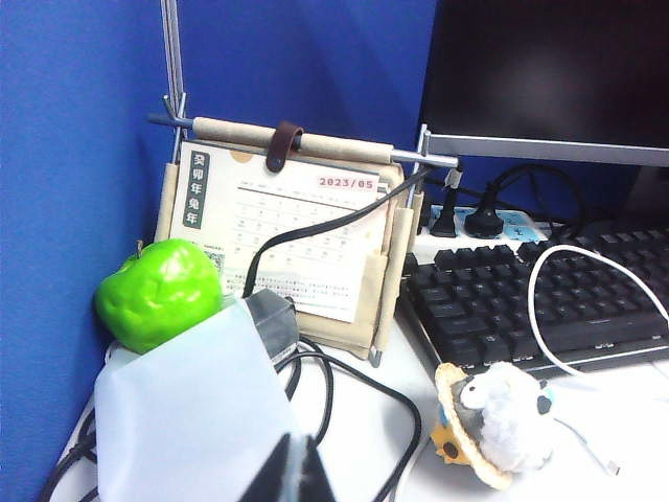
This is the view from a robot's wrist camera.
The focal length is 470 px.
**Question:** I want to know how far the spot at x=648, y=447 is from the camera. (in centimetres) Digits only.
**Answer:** 31.3

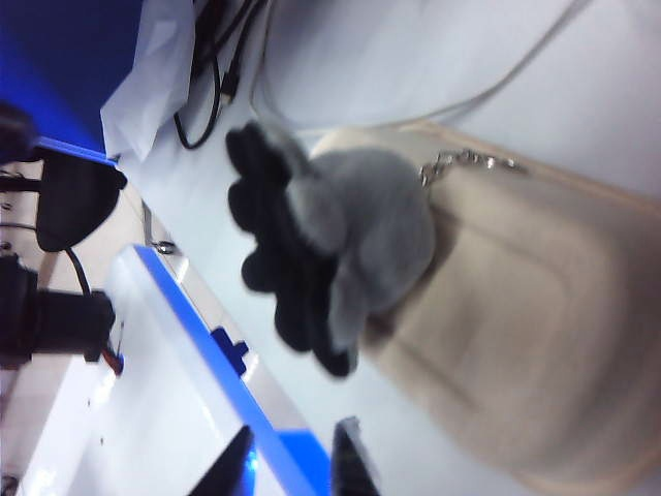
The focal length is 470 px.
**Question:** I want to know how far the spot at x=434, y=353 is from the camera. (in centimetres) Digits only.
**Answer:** 15.9

